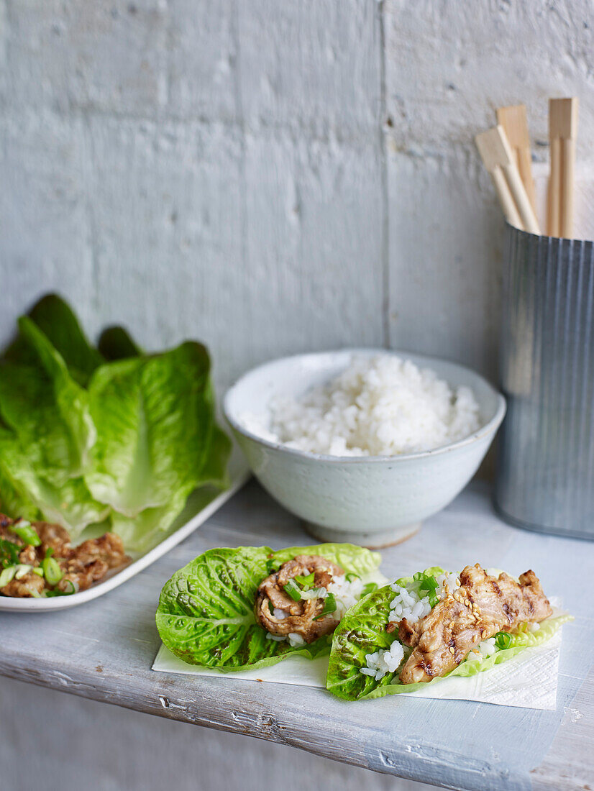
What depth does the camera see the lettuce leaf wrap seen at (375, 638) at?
498 mm.

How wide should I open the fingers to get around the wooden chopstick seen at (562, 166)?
11 mm.

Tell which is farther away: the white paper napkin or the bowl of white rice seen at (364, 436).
The bowl of white rice.

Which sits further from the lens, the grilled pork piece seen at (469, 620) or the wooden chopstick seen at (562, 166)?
The wooden chopstick.

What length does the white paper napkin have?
177 mm.

